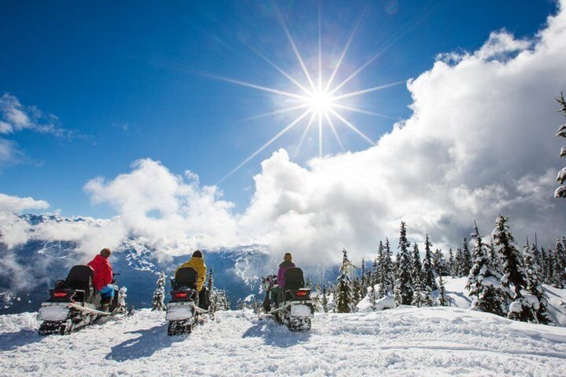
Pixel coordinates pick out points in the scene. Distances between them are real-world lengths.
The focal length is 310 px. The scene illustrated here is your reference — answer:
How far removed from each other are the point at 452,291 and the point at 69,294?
71.6 metres

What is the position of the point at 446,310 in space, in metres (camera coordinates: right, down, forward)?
(5.45, 4.06, 10.42)

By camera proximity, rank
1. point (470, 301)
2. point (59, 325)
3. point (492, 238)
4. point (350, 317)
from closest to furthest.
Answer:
point (59, 325), point (350, 317), point (492, 238), point (470, 301)

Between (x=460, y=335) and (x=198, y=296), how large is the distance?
8.35m

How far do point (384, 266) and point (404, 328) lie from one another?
6844 cm

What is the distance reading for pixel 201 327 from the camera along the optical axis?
10.4 m

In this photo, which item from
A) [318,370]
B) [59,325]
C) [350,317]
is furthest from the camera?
[350,317]

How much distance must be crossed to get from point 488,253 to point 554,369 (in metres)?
31.1

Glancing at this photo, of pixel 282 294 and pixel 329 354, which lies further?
pixel 282 294

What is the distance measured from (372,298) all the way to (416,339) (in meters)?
64.8

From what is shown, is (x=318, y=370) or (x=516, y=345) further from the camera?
(x=516, y=345)

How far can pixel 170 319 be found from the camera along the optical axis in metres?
9.41

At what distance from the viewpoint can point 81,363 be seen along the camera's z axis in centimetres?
640

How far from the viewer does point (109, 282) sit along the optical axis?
37.3ft

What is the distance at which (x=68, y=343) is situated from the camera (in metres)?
7.95

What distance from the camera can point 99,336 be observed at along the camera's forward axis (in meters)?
8.86

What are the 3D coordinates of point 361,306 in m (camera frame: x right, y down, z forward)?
(18.47, 27.82, 73.81)

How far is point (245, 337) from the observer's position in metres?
9.08

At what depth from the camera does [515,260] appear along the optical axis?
86.4ft

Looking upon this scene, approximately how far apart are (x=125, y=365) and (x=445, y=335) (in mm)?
7451

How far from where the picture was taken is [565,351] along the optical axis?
6633 millimetres

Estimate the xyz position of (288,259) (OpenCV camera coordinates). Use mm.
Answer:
(227, 2852, 12516)

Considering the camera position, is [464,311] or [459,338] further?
[464,311]
